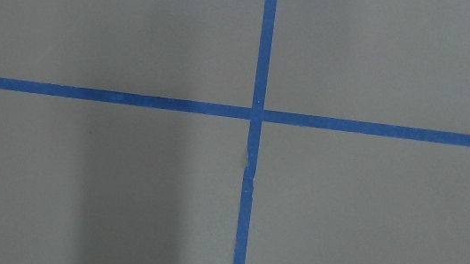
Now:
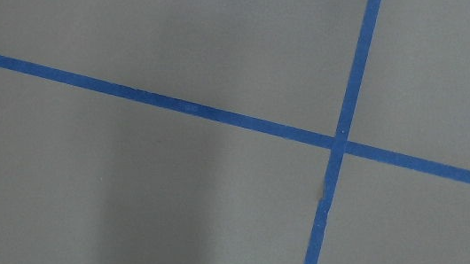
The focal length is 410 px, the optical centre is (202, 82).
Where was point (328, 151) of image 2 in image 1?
[248, 121]
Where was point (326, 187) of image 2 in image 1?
[250, 155]
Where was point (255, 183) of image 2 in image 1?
[184, 160]
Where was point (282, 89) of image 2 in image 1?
[199, 69]
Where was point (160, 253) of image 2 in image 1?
[104, 236]
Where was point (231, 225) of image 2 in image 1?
[166, 201]
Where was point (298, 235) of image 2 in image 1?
[229, 202]
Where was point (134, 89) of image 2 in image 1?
[61, 86]
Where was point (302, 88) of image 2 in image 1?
[217, 66]
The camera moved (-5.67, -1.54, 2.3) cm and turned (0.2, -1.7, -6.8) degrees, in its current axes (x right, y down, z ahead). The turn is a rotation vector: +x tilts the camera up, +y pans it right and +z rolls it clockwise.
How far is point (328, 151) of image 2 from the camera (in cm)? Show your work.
In image 1: (248, 121)
Lens distortion: small
Corrected for the turn = (248, 121) rotated by (-0.2, 1.7, 6.8) degrees = (255, 129)
Shift in x = 255 - 328 = -73 px
Pixels from centre = 255 - 202 = 53 px
Depth = (focal length * move right - pixels from centre * move ahead) / shift = (410 * (-5.67) - 53 * 2.3) / (-73) = (-2324.7 - 121.9) / (-73) = -2446.6 / (-73) = 33.5 cm
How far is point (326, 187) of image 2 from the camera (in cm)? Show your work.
In image 1: (250, 155)
Lens distortion: small
Corrected for the turn = (250, 155) rotated by (-0.2, 1.7, 6.8) degrees = (253, 163)
Shift in x = 253 - 326 = -73 px
Pixels from centre = 253 - 202 = 51 px
Depth = (focal length * move right - pixels from centre * move ahead) / shift = (410 * (-5.67) - 51 * 2.3) / (-73) = (-2324.7 - 117.3) / (-73) = -2442 / (-73) = 33.5 cm
